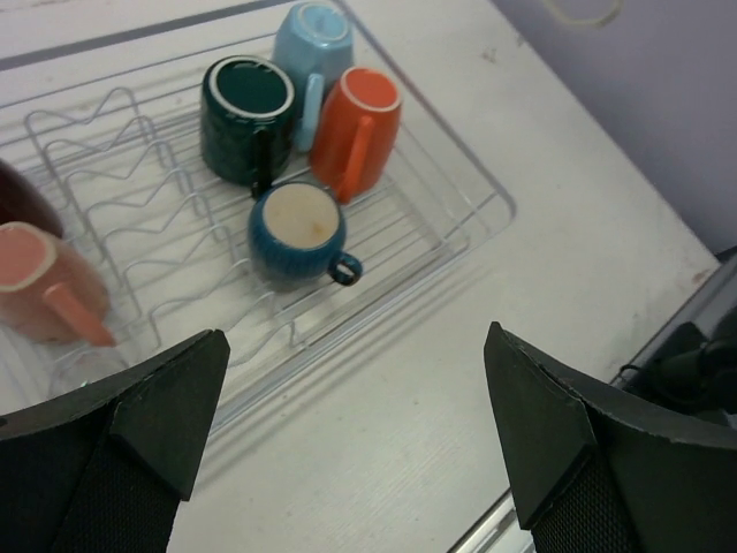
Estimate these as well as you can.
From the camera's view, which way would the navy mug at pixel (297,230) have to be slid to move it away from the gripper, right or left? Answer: Left
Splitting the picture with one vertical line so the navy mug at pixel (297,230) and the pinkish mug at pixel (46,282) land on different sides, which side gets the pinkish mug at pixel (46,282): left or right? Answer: Left
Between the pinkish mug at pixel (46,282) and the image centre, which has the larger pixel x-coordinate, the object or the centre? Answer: The centre
